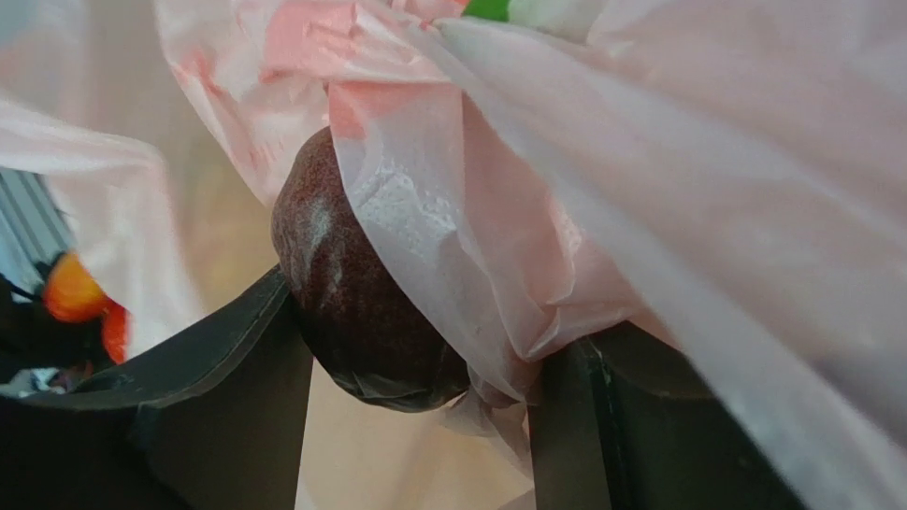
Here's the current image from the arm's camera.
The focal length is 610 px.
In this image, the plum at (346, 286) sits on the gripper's left.
